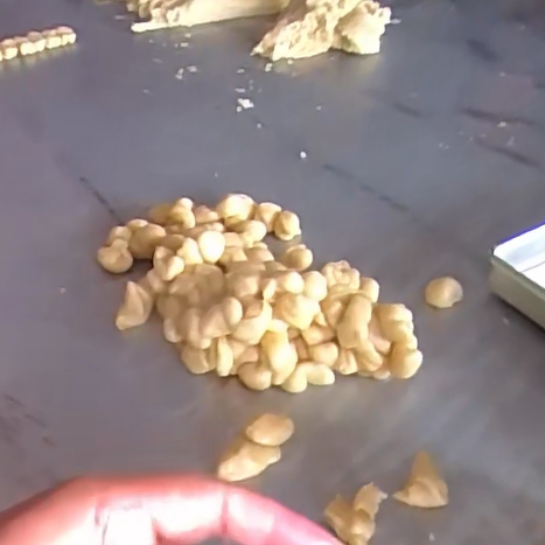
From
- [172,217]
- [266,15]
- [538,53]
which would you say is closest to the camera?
[172,217]

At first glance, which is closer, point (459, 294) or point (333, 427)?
point (333, 427)

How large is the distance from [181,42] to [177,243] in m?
0.508

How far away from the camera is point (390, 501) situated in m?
0.316

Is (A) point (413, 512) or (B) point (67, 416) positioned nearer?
(A) point (413, 512)

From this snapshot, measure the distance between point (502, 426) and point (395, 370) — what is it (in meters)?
0.061

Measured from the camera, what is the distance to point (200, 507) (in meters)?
0.224

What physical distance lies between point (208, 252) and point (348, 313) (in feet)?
0.321

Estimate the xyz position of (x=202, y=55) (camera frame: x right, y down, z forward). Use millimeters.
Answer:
(-85, -264, 783)

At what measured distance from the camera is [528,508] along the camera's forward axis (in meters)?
0.311

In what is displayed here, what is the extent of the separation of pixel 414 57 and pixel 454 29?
0.244ft

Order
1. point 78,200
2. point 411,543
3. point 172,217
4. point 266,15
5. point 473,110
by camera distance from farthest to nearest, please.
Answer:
point 266,15 → point 473,110 → point 78,200 → point 172,217 → point 411,543

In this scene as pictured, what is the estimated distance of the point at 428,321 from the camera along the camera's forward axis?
1.350 ft

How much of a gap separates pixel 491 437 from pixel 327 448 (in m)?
0.084

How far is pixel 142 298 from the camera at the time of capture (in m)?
0.418

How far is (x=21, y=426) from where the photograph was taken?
1.180 feet

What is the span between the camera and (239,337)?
35.9 centimetres

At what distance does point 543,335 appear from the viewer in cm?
39.7

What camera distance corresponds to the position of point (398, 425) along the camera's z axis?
14.02 inches

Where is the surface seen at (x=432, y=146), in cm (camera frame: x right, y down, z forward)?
(13.7, -10.9, 56.8)

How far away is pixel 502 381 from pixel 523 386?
1.1cm

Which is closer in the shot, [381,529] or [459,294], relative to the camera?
[381,529]

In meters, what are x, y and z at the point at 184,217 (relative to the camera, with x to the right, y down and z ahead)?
(-0.063, -0.039, 0.463)
